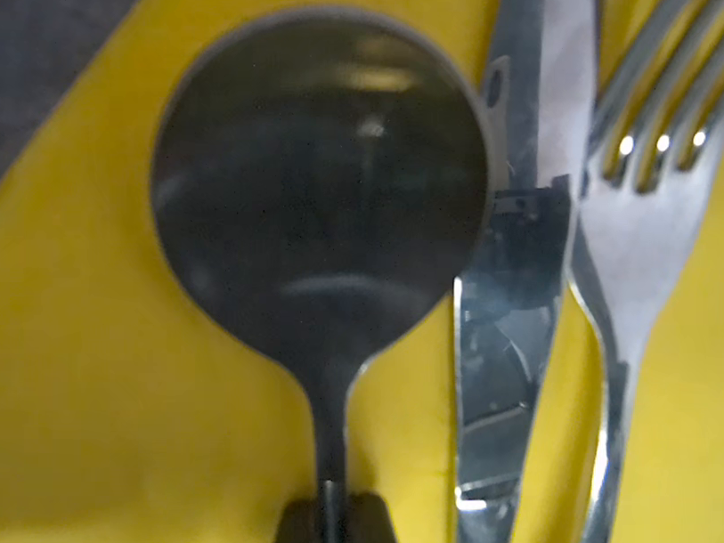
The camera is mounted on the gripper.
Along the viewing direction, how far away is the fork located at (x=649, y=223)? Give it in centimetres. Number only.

8.8

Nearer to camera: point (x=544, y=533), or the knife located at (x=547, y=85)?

knife located at (x=547, y=85)

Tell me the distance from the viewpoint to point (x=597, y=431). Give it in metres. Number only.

0.106

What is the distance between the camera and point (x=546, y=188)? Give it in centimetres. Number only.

7.8

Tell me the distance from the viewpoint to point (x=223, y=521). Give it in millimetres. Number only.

95

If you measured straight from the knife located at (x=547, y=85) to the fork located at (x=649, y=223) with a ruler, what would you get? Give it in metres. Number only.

0.028

